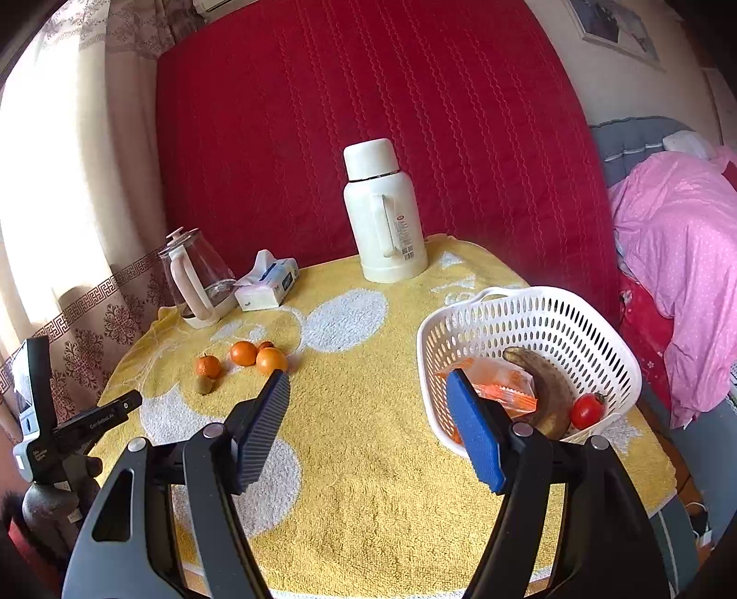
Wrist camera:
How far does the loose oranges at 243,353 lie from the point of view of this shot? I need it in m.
0.367 m

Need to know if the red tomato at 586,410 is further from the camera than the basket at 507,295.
no

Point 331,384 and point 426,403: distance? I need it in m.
0.159 m

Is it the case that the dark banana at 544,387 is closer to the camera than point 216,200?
yes

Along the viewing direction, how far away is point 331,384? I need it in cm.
31.1 cm

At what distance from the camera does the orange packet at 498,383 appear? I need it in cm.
18.3 cm

